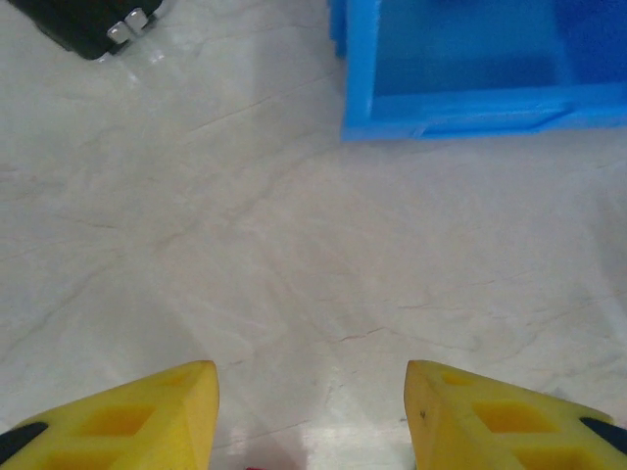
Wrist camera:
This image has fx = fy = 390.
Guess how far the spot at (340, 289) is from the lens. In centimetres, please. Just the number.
24.3
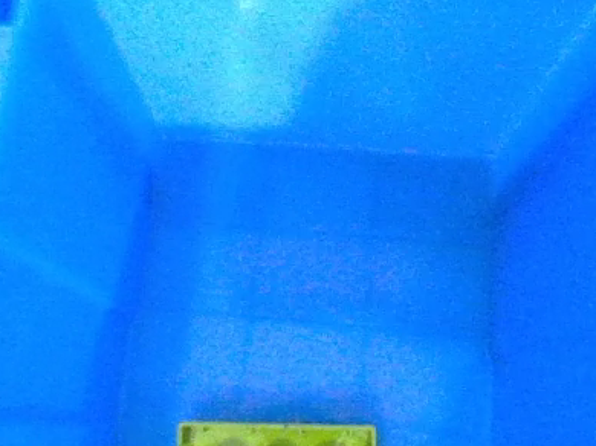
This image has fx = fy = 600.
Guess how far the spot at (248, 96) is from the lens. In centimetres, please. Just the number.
21.0
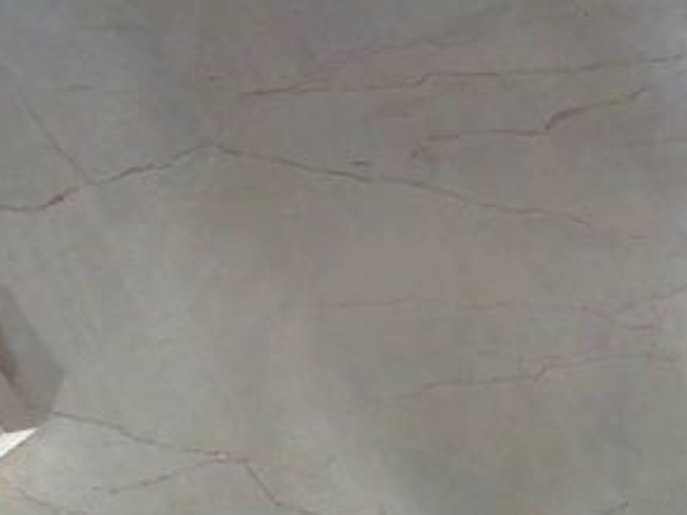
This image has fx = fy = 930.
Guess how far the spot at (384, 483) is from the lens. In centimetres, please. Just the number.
24.1
